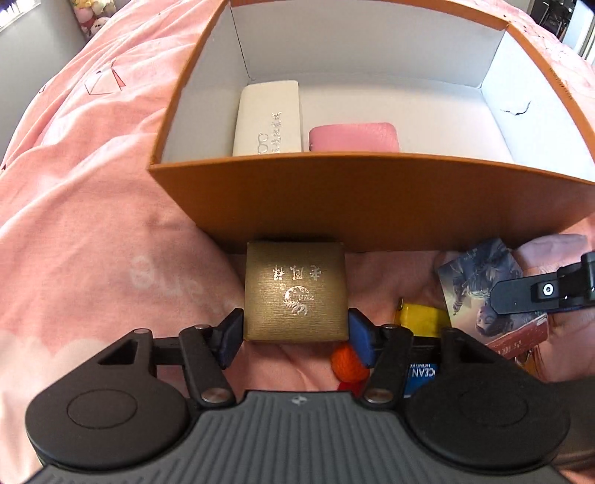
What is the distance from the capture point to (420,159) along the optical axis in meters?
0.09

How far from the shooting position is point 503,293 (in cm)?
13.1

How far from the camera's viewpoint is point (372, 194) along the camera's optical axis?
0.12m

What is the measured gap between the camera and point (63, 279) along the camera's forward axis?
0.10 metres

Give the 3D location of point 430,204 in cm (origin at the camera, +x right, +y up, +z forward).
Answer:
(6.6, 2.1, 12.6)

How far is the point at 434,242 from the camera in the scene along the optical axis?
18.0cm

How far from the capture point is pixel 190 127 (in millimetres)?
137

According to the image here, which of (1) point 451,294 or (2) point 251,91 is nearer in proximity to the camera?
(1) point 451,294

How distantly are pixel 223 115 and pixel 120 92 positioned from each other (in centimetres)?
15.2

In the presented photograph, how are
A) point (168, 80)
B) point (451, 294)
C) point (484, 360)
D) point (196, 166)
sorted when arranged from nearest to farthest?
1. point (484, 360)
2. point (196, 166)
3. point (451, 294)
4. point (168, 80)

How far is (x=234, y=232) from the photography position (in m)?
0.16

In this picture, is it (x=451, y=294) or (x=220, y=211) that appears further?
(x=451, y=294)

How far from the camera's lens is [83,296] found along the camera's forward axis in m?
0.10

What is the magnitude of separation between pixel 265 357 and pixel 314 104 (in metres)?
0.23

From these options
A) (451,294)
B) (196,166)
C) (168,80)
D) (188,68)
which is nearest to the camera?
(196,166)

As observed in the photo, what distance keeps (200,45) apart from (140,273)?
0.15 m

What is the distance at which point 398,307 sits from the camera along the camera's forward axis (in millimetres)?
185

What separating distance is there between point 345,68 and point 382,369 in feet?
0.99

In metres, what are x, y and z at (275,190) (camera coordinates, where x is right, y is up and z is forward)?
(-0.009, 0.024, 0.115)

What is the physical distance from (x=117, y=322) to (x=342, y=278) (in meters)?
0.12

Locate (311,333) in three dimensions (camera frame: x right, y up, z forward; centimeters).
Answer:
(0.7, -4.3, 13.4)

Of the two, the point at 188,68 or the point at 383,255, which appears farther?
the point at 383,255

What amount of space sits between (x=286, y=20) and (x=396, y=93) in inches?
5.55
